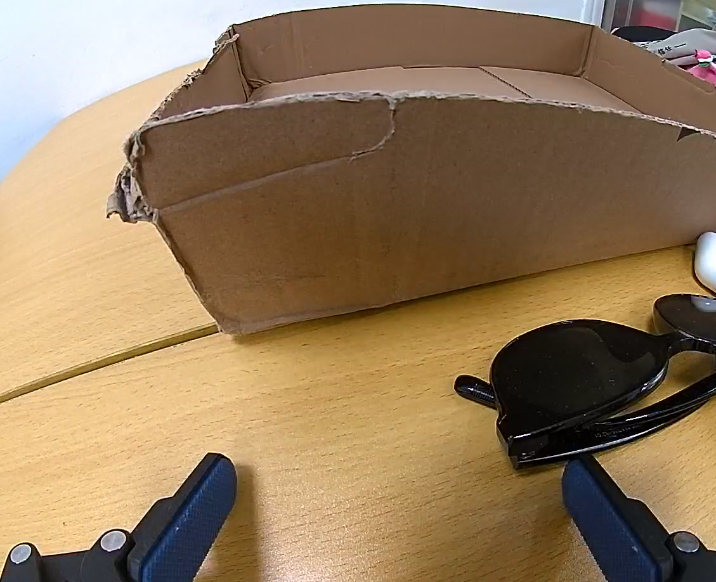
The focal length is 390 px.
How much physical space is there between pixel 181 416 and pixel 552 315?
0.150 metres

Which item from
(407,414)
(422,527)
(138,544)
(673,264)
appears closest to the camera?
(138,544)

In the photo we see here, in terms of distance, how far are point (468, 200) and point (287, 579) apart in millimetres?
124

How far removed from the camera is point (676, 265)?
0.162 m

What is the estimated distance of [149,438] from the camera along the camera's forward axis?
121 mm

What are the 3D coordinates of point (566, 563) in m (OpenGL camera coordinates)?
(0.061, -0.080, -0.082)

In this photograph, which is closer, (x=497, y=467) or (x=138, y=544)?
(x=138, y=544)

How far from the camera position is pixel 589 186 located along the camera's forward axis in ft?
0.370

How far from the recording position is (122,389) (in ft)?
0.441

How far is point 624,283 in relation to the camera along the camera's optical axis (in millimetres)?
155

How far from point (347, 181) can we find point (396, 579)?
0.356 feet

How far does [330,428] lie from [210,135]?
94mm

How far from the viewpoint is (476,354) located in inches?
5.34

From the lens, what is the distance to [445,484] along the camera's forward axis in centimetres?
10.5

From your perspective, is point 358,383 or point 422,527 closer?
point 422,527

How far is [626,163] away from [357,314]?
116 mm

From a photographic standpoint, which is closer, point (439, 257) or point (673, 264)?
point (439, 257)

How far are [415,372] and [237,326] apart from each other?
0.066m

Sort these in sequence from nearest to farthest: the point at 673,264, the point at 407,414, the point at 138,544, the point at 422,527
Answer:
the point at 138,544 → the point at 422,527 → the point at 407,414 → the point at 673,264

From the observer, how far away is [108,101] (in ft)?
1.735

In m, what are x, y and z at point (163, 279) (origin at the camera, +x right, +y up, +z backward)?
(-0.095, 0.008, -0.174)

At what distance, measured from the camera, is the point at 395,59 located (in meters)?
0.343

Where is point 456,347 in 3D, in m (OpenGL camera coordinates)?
(0.036, -0.021, -0.138)
